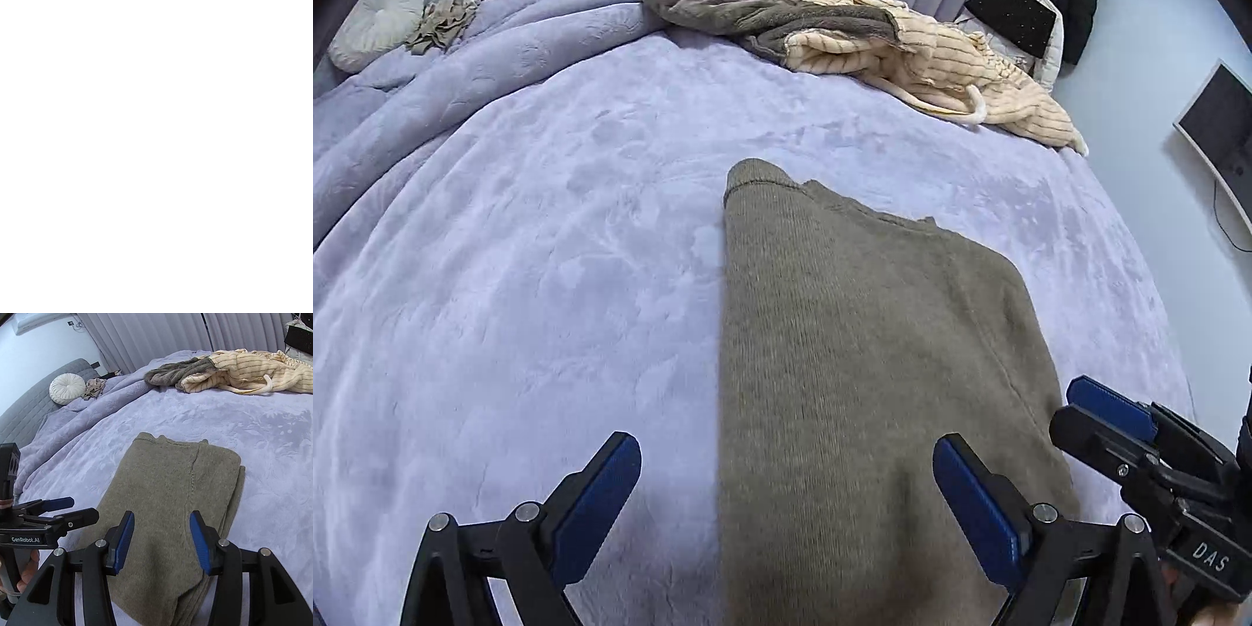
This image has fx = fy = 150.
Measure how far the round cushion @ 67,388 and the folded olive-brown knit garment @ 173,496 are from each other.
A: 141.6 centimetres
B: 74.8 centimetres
A
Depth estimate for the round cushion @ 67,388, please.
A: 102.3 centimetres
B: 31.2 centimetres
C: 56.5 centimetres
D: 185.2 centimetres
A
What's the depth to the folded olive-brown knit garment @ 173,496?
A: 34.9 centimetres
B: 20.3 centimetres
B
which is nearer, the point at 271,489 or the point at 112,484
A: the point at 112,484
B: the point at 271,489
B
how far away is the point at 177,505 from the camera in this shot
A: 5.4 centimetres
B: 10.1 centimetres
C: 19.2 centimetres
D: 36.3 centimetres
C
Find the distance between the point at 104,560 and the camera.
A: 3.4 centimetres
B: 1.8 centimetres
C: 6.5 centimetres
C
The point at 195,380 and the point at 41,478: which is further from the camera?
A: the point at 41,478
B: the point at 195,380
A
